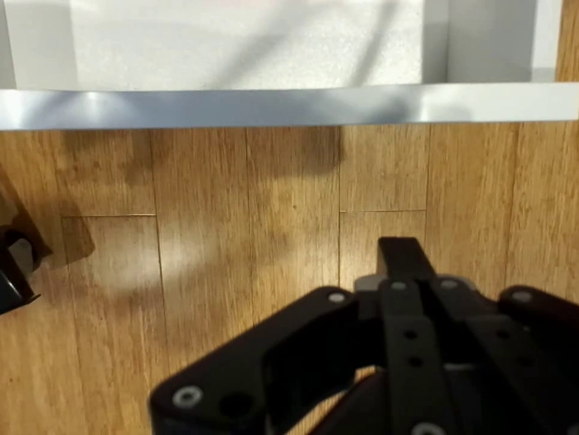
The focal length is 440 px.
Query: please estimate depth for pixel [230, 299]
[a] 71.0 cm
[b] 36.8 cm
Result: [a] 71.0 cm
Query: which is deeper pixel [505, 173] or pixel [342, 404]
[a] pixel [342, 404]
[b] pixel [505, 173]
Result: [b] pixel [505, 173]
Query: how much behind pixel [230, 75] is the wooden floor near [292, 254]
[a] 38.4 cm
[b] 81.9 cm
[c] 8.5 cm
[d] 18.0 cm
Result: [a] 38.4 cm
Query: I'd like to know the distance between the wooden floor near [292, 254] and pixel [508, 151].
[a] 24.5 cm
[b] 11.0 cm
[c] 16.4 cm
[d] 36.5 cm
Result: [d] 36.5 cm
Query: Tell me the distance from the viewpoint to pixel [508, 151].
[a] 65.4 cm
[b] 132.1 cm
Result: [a] 65.4 cm
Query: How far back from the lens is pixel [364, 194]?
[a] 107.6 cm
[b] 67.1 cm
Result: [b] 67.1 cm
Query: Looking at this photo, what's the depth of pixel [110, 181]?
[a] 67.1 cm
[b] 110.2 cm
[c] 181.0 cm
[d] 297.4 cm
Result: [a] 67.1 cm
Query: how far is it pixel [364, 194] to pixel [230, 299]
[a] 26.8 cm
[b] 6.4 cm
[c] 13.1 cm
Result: [a] 26.8 cm
